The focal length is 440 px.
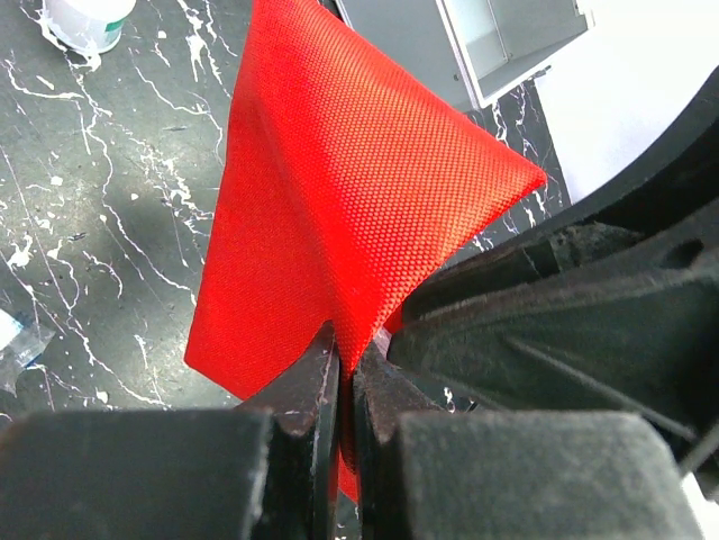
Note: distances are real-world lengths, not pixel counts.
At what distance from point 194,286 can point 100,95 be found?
153 millimetres

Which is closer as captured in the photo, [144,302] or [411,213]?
[411,213]

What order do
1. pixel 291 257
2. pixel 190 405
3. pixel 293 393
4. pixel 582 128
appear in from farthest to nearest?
pixel 582 128
pixel 190 405
pixel 291 257
pixel 293 393

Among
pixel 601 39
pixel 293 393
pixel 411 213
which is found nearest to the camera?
pixel 293 393

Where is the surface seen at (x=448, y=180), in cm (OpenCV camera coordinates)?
(2.5, -2.4, 11.4)

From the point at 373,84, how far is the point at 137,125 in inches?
10.20

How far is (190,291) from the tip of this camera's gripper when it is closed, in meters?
0.237

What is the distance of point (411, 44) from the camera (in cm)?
39.1

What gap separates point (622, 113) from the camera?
0.629m

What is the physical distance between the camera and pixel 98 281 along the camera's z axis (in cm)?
31.2

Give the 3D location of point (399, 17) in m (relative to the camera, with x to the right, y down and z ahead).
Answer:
(0.042, -0.224, 0.383)

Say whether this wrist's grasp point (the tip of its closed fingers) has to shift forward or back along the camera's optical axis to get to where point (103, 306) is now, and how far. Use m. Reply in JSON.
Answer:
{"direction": "forward", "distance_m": 0.165}

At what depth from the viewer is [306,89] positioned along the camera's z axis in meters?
0.133

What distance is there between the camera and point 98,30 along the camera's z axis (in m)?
0.271

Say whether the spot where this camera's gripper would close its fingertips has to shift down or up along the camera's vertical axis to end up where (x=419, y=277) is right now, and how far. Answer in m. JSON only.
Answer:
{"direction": "up", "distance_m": 0.018}

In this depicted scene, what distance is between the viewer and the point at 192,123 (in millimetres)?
348

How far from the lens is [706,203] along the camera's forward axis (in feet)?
0.393

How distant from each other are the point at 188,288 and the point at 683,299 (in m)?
0.323

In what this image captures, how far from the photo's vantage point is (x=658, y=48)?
56.1 centimetres

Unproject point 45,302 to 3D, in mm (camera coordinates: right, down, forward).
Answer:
(-206, 20, 293)

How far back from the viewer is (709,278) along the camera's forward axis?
0.305 feet

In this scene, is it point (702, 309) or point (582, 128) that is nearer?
point (702, 309)

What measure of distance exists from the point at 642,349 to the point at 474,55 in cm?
53.0

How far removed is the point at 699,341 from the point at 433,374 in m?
0.067

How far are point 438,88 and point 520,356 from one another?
33.4cm

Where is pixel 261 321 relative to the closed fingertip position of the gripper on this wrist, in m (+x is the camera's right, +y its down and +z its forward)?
(-0.030, -0.002, 0.007)
